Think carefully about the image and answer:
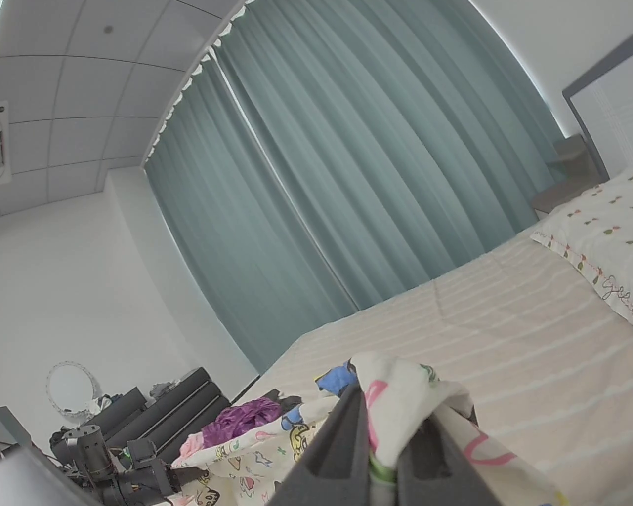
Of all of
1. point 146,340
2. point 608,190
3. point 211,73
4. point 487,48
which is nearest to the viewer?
point 608,190

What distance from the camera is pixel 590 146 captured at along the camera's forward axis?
603 mm

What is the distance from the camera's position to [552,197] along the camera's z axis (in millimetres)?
920

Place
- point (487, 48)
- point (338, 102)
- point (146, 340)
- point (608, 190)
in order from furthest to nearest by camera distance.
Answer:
point (146, 340), point (338, 102), point (487, 48), point (608, 190)

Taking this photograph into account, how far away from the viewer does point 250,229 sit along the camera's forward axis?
212.3 centimetres

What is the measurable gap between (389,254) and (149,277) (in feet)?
7.809

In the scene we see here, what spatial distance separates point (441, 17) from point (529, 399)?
5.733 ft

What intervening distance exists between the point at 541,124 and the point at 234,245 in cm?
240.3

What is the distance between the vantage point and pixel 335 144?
153.1 centimetres

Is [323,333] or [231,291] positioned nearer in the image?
[323,333]

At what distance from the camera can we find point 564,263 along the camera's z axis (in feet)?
1.577

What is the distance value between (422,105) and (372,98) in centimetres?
29.7

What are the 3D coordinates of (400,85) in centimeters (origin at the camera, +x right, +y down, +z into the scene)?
(43.3, -95.8, 122.6)

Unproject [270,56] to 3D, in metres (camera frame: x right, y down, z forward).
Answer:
(-0.402, -1.406, 1.589)

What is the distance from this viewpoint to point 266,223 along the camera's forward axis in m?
2.008

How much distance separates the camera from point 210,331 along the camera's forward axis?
8.737ft

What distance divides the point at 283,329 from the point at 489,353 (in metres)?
2.017

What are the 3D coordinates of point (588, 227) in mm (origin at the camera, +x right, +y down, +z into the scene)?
(655, -62, 399)

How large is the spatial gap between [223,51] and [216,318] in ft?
8.482

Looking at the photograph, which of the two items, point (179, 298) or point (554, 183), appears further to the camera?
point (179, 298)

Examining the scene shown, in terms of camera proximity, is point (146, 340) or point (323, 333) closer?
point (323, 333)

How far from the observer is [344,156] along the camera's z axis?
1.526 meters

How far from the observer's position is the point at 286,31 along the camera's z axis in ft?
4.827
